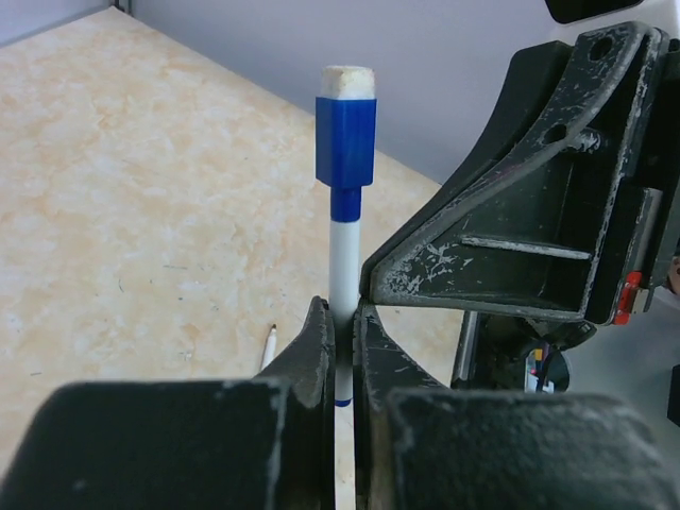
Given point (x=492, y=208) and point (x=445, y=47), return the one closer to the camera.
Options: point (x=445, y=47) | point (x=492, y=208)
point (x=492, y=208)
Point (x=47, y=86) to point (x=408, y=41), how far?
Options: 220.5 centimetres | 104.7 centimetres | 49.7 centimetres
49.7 centimetres
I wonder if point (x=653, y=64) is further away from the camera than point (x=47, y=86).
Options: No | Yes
No
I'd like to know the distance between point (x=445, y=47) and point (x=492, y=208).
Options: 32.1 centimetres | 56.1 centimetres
56.1 centimetres
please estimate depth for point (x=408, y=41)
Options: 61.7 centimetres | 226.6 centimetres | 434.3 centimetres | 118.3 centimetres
61.7 centimetres
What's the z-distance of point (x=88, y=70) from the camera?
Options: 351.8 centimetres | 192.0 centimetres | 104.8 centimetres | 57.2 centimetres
57.2 centimetres
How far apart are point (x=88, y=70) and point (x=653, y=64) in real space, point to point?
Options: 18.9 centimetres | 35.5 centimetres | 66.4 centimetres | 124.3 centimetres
66.4 centimetres
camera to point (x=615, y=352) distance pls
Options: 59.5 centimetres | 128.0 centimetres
59.5 centimetres
